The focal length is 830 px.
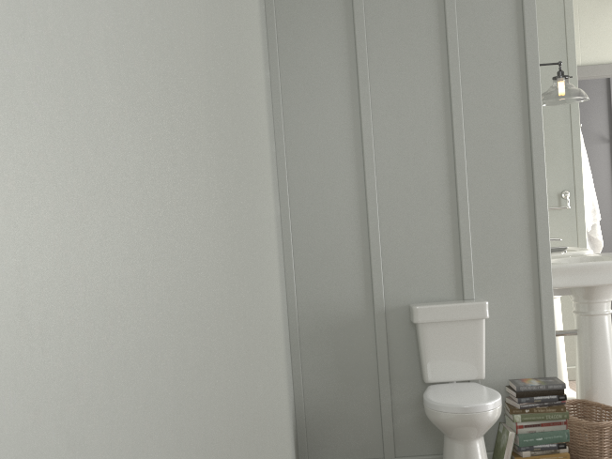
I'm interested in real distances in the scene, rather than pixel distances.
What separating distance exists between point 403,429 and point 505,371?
20.7 inches

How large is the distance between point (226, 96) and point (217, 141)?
224mm

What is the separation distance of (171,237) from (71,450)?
0.32 m

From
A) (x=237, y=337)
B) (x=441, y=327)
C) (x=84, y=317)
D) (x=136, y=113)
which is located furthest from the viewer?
(x=441, y=327)

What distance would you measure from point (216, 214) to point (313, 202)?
106 inches

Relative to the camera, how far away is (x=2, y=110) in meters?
0.30

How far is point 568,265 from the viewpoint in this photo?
3.87m

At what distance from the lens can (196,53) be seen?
37.1 inches

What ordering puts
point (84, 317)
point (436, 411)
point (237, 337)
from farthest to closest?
point (436, 411) > point (237, 337) > point (84, 317)

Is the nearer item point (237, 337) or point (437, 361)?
point (237, 337)

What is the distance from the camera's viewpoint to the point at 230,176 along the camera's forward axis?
4.14 ft

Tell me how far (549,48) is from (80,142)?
5442 mm

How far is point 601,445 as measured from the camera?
394 cm

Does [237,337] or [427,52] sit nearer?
[237,337]

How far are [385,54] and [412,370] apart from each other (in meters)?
1.41

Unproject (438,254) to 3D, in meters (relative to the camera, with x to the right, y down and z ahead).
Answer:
(0.59, 0.11, 3.72)

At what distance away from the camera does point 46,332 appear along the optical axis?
334 millimetres

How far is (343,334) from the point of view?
3.72 m

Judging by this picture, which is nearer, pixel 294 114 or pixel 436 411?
pixel 436 411

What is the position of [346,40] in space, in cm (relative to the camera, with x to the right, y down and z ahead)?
(18, -83, 370)

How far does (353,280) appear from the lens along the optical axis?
3.72 m

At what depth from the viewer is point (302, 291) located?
146 inches

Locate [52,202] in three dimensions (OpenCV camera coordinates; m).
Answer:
(-0.11, -0.01, 0.36)
